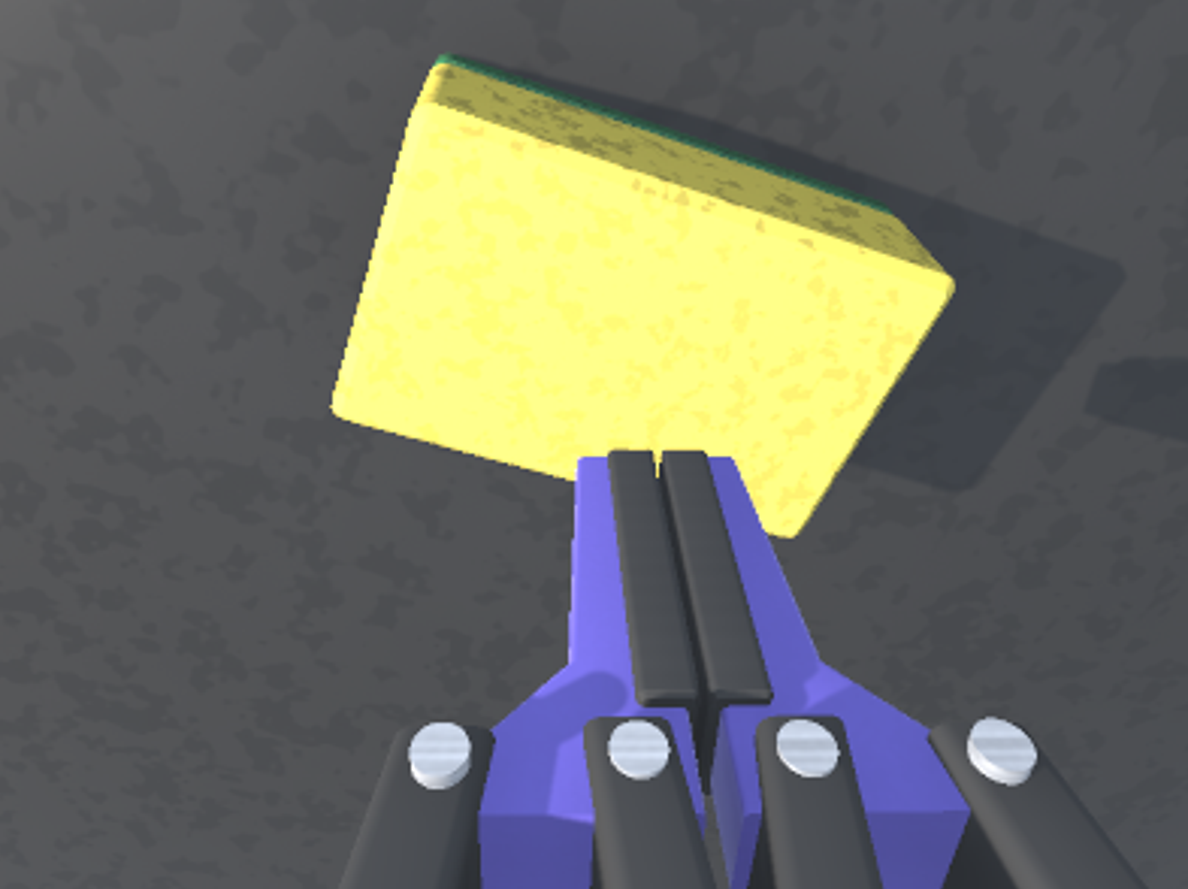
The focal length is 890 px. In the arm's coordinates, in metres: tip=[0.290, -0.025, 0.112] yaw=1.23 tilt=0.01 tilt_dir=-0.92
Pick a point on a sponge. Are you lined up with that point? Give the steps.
Sponge: at (627, 294)
Where the gripper would land: (626, 333)
Gap right in the picture ≈ 0.000 m
Gap up in the picture ≈ 0.007 m
Picture right, in the arm's axes = (cos(yaw), sin(yaw)) = (cos(1.23), sin(1.23)) = (0.334, 0.942)
Picture up, in the arm's axes = (-sin(yaw), cos(yaw)) = (-0.942, 0.334)
Move = gap right · picture right + gap up · picture up = 0.000 · (0.334, 0.942) + 0.007 · (-0.942, 0.334) = (-0.007, 0.002) m
New position = tip + move = (0.290, -0.025) + (-0.007, 0.002) = (0.283, -0.023) m
Distance to move = √((-0.007)² + 0.002²) = 0.007 m
Lined up (within 0.02 m)? 0.007 < 0.02, so yes
